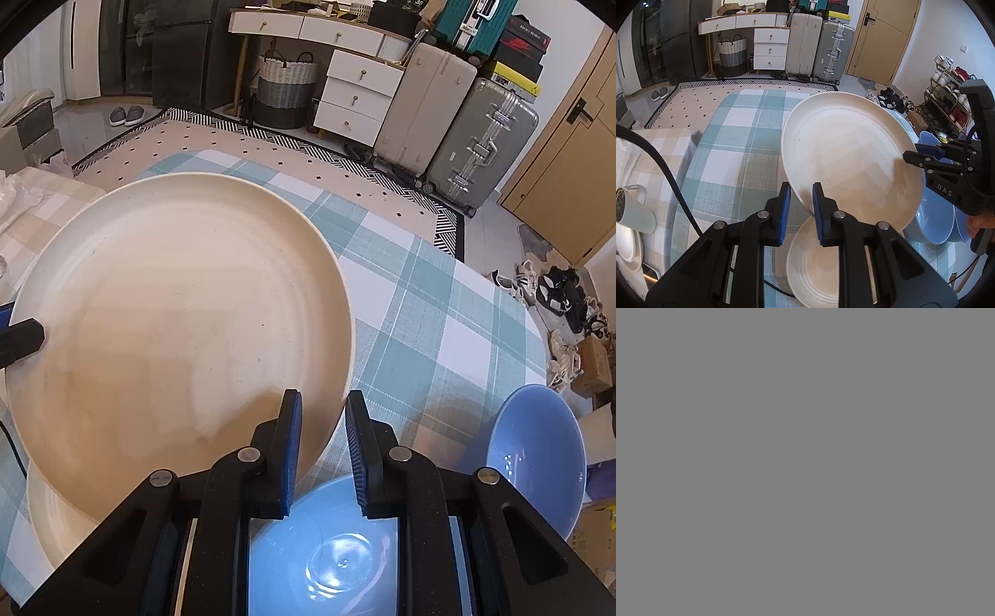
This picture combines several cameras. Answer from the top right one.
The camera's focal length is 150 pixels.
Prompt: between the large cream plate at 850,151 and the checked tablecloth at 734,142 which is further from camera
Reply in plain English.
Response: In terms of distance to the camera, between the large cream plate at 850,151 and the checked tablecloth at 734,142 the larger belongs to the checked tablecloth.

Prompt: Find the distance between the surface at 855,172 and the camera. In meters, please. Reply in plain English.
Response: The distance between the lens and the surface at 855,172 is 0.174 meters.

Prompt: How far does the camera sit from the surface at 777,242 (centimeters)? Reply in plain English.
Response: The depth of the surface at 777,242 is 6.2 centimeters.

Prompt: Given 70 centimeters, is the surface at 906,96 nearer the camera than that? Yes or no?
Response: no

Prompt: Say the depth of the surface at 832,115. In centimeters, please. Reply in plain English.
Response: From where the picture was taken, the surface at 832,115 is about 19.0 centimeters away.

